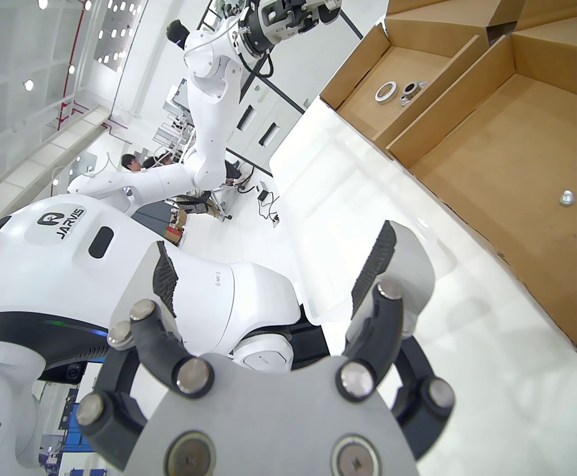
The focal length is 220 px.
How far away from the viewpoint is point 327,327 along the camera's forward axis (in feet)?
1.294

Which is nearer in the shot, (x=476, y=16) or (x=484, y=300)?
(x=484, y=300)

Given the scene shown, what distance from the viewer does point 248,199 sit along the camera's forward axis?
2705 millimetres

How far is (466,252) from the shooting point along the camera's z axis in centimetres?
26.4

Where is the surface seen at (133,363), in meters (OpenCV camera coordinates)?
(-0.050, 0.046, 0.073)

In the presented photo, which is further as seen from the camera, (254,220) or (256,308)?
(254,220)

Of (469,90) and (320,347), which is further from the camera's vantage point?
(320,347)

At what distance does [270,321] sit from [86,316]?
1.086 feet

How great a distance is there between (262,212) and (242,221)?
500 mm

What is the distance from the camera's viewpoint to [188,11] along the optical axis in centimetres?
465.5

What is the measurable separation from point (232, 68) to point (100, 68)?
25.825 feet

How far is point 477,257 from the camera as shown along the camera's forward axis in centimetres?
25.3

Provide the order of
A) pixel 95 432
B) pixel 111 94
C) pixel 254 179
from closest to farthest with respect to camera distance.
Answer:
pixel 95 432 < pixel 254 179 < pixel 111 94

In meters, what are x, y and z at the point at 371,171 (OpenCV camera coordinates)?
(0.191, -0.124, 0.437)

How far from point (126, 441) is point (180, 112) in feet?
21.573

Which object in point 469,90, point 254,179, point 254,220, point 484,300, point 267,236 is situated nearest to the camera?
point 484,300

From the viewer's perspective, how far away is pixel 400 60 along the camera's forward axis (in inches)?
18.55

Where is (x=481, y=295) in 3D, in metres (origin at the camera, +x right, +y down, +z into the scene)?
(0.242, 0.075, 0.237)

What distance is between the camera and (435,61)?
393 mm

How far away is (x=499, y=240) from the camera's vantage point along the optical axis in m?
0.234

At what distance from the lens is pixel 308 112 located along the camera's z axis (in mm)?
762

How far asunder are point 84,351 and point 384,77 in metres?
0.830

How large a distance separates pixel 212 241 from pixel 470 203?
3.310 m
